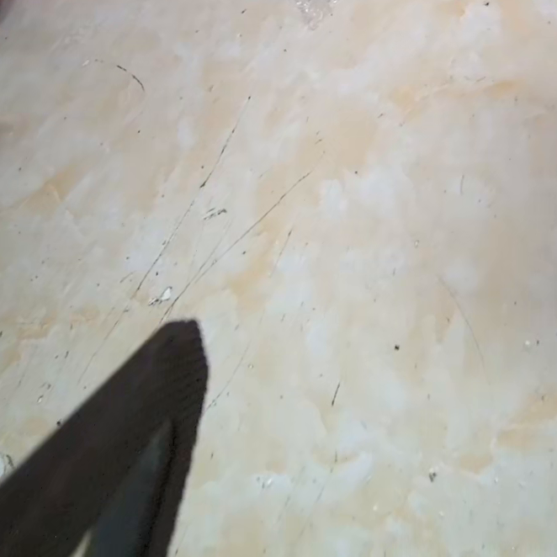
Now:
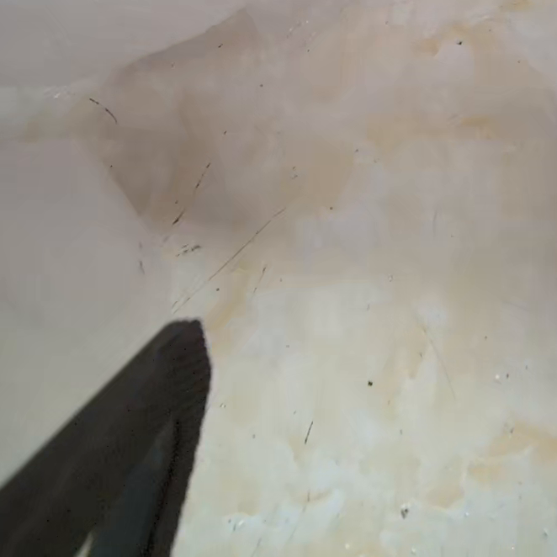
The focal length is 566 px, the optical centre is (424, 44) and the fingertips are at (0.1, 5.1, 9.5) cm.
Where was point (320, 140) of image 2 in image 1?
[345, 105]
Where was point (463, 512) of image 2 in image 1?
[492, 478]
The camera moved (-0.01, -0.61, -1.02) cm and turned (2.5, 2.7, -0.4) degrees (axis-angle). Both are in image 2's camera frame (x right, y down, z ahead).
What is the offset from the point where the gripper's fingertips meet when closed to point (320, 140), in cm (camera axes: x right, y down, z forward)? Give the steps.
Same point in image 1: (345, 105)
Lens distortion: small, but non-square pixels can throw off triangulation
Estimated depth ≈ 32.7 cm
Right of the camera ≈ -6.0 cm
Down from the camera ≈ 5.2 cm
Offset = (right, down, depth) − fingertips = (-6.0, 5.2, 32.7) − (0.1, 5.1, 9.5) = (-6.1, 0.1, 23.2) cm
Between the fingers? no
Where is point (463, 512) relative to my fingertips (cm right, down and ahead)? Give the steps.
Same point in image 1: (492, 478)
Lens distortion: small
Corrected for the turn = (492, 478) rotated by (-2.5, -2.7, 0.4) degrees = (464, 517)
Shift in y = 517 − 512 = 5 px, too small to triangulate
Estimated depth ≈ 21.1 cm
Right of the camera ≈ 1.4 cm
Down from the camera ≈ 16.3 cm
Offset = (right, down, depth) − fingertips = (1.4, 16.3, 21.1) − (0.1, 5.1, 9.5) = (1.3, 11.2, 11.6) cm
Between the fingers? no
